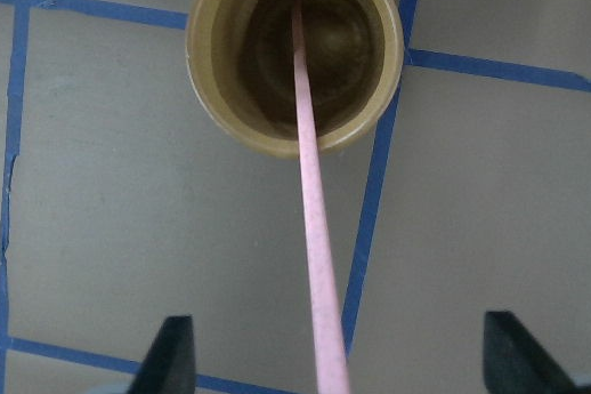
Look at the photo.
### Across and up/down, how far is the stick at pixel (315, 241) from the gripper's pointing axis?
left: 0.006 metres, then up: 0.025 metres

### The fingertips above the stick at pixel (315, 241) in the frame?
no

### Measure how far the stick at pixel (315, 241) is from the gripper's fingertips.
0.027 metres

